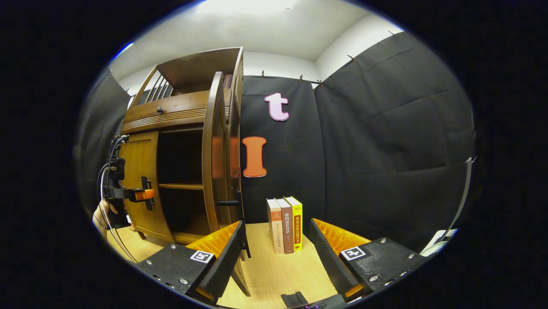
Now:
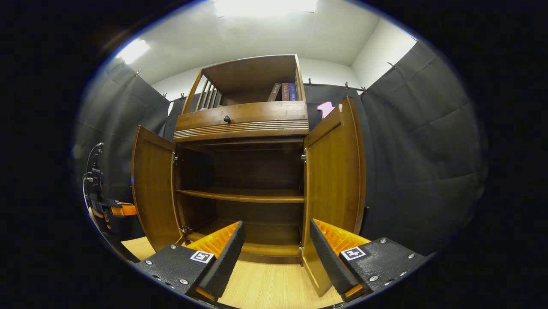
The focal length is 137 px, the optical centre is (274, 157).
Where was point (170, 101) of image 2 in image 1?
[131, 96]
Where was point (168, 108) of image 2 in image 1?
[128, 102]
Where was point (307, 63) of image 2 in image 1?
[269, 58]
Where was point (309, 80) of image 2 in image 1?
[262, 73]
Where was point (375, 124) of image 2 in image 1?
[326, 115]
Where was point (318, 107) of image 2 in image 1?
[266, 98]
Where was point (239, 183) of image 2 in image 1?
[182, 175]
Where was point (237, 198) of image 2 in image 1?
[167, 186]
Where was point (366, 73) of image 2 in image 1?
[328, 67]
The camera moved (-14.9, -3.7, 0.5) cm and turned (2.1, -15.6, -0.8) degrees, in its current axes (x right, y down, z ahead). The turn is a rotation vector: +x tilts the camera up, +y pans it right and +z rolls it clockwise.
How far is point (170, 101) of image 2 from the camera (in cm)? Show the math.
Match in image 1: (131, 96)
Lens distortion: too large to triangulate
Depth by eye ≈ 113.5 cm
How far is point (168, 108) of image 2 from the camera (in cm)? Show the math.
Match in image 1: (128, 102)
Lens distortion: too large to triangulate
Depth by eye ≈ 110.9 cm
